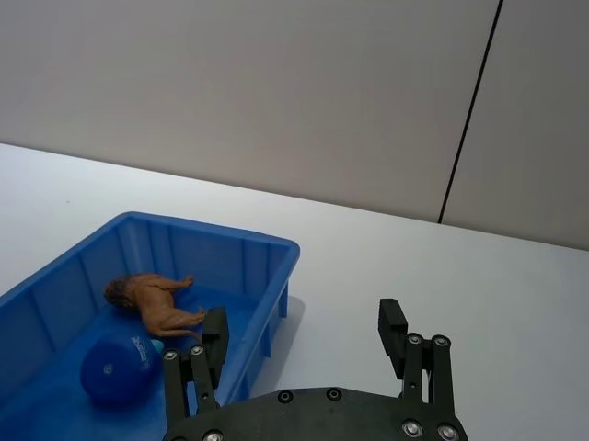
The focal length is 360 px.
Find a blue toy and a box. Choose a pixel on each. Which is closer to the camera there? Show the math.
Blue toy: at (114, 367), depth ≈ 24.2 cm
Box: at (272, 248), depth ≈ 31.4 cm
Compare the depths: 24.2 < 31.4
Closer: blue toy
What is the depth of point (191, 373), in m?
0.14
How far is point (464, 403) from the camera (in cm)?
27.1
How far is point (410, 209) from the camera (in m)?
0.52
